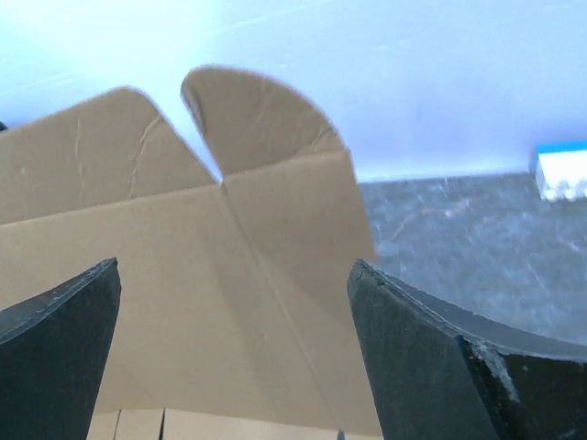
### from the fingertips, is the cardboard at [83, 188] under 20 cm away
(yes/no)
yes

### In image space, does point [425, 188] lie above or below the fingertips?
above

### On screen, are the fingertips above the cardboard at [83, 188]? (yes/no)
no

